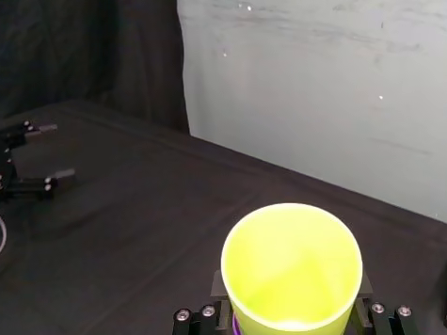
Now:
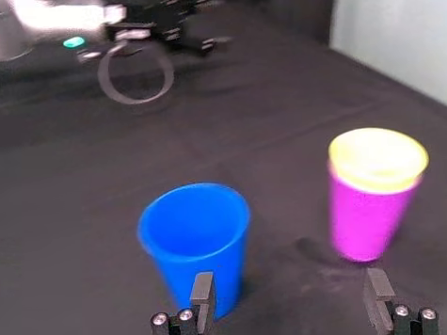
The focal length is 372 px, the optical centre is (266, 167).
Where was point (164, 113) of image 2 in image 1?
[3, 275]
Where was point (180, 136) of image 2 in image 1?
[31, 306]
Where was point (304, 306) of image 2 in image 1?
out of view
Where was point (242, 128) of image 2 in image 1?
[112, 269]
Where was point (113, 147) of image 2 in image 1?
out of view
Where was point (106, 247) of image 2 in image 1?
out of view
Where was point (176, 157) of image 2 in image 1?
out of view
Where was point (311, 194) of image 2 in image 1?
out of view
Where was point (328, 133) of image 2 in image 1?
[213, 246]
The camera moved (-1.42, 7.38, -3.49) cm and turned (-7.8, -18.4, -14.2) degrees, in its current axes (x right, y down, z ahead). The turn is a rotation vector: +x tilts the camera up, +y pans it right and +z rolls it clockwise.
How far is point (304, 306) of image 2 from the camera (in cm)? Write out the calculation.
Match in image 1: out of view, so can't triangulate
Depth ≈ 27.1 cm
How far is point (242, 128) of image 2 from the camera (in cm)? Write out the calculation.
Match in image 1: (112, 269)
Lens distortion: small
Without the rotation = (112, 269) rotated by (7.8, 18.4, 14.2) degrees = (228, 188)
Disparity in y = 188 - 128 = 60 px
Pixels from centre = 188 - 167 = 21 px
Depth = (focal length * move down - pixels from centre * move ahead) / disparity = (372 * 7.38 - 21 * (-3.49)) / 60 = (2745.36 - (-73.29)) / 60 = 2818.65 / 60 = 47.0 cm
